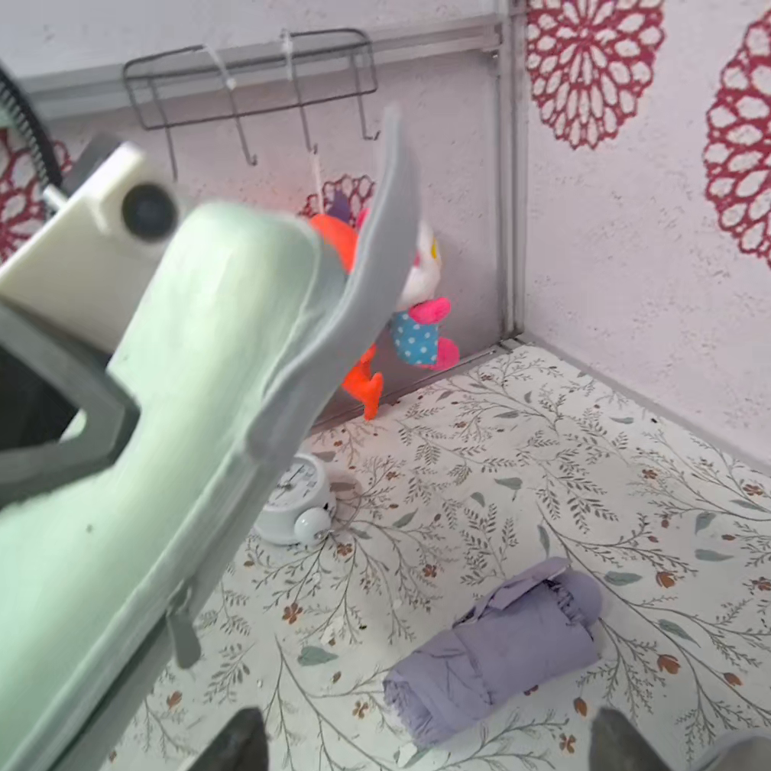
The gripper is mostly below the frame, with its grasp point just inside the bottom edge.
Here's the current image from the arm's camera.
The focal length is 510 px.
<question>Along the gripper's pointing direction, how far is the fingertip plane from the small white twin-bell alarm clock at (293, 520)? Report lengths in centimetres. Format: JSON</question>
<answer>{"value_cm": 35.1}</answer>
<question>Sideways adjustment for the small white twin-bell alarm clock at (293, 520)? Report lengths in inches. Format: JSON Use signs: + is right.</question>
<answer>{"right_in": -5.2}</answer>
